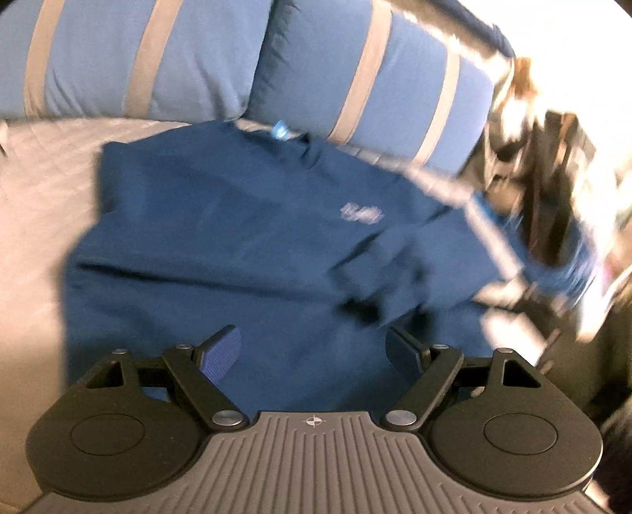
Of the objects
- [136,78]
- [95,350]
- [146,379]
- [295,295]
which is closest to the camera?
[146,379]

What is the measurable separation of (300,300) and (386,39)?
19.58 inches

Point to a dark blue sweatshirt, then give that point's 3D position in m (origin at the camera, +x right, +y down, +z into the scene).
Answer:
(221, 237), at (-0.090, -0.026, 0.279)

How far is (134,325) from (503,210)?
0.788 m

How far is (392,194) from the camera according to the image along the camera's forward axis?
483 mm

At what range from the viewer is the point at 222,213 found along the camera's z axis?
295 mm

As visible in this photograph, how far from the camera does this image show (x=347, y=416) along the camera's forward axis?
6.1 centimetres

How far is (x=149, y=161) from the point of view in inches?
11.59

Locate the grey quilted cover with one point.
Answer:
[36, 190]

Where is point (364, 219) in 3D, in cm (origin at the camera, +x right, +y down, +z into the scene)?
(7.1, -6.3, 40.5)

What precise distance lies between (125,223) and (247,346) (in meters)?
0.153

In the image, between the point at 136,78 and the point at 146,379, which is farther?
the point at 136,78

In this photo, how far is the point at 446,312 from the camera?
0.323 m

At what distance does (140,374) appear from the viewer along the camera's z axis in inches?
3.22

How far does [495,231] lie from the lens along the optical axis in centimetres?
63.6

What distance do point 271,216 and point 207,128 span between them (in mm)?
190

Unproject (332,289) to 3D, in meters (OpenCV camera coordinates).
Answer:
(0.019, 0.025, 0.297)

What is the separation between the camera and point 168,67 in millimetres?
331

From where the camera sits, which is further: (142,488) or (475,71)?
(475,71)
